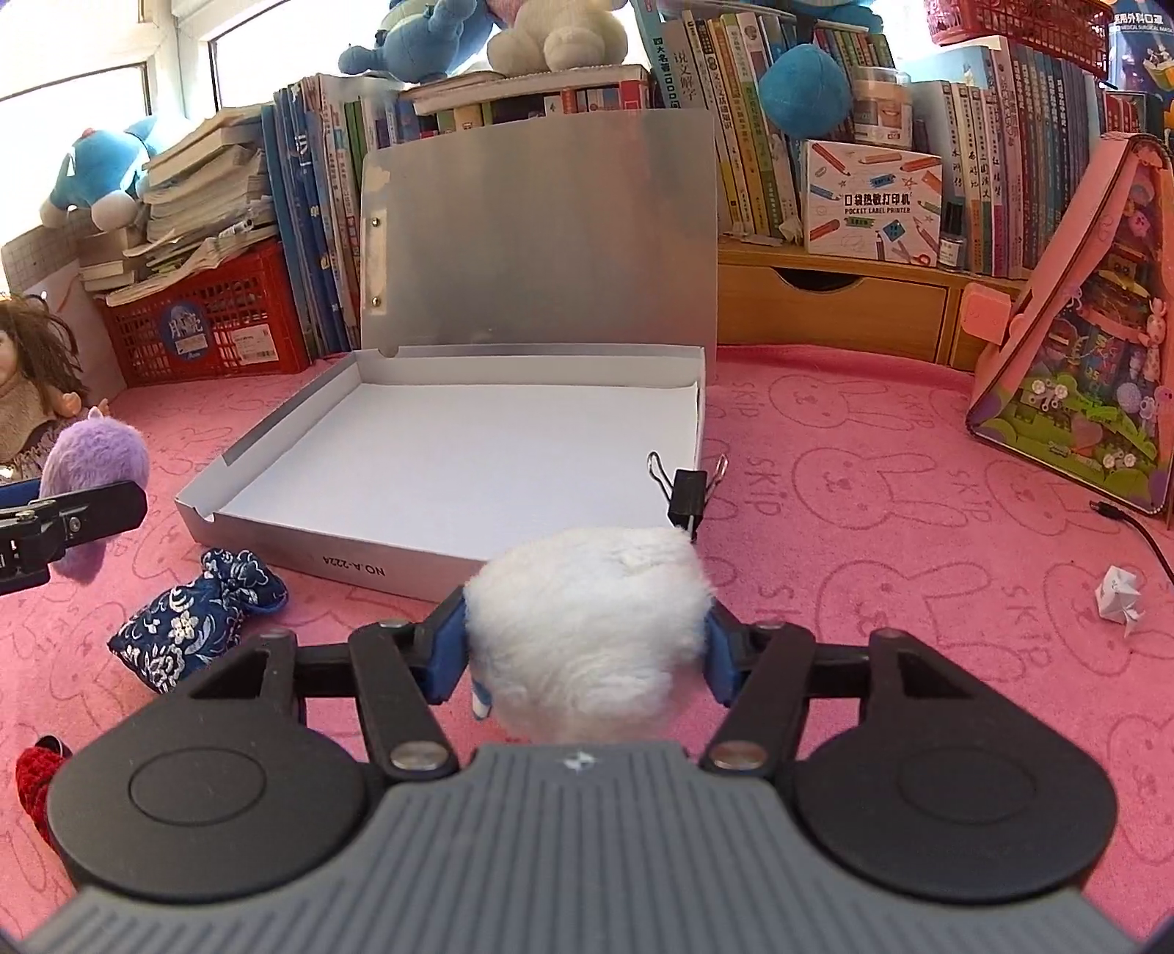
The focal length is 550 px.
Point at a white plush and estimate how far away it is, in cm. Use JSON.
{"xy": [585, 624], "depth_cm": 11.1}
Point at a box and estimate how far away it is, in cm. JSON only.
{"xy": [874, 200], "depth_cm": 34.9}
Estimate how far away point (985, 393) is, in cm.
29.6
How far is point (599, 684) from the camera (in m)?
0.105
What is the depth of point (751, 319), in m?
0.421
